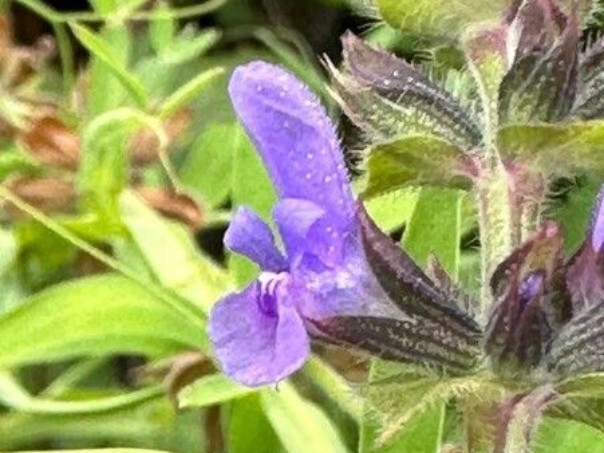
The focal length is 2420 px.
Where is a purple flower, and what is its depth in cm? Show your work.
Position in the image: (303, 228)
Edges: (281, 378), (295, 78)
Size in the image = √((295 − 281)² + (378 − 78)²) = 300 px
Physical size ≈ 1.4 cm
Distance from the camera = focal length × physical size / size in the image = 2420 × 1.4 / 300 = 11.3 cm
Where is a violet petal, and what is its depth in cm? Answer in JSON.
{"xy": [292, 137], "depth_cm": 11.6}
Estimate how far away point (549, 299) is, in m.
0.109
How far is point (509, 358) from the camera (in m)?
0.110
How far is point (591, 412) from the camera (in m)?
0.114
